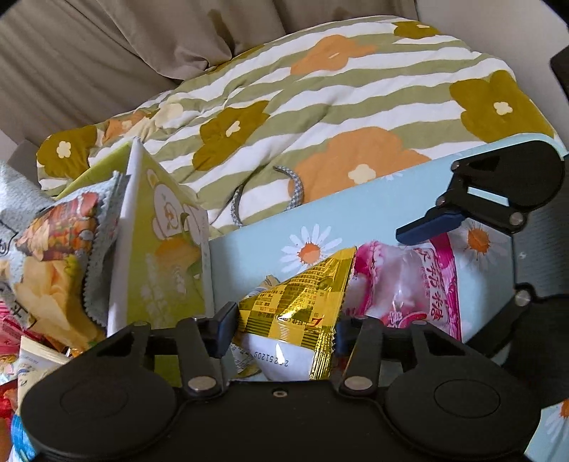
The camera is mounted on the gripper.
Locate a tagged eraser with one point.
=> Not in view.
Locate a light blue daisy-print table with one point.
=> (x=356, y=220)
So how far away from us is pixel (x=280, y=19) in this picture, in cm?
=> 84.8 cm.
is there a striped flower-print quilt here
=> Yes.
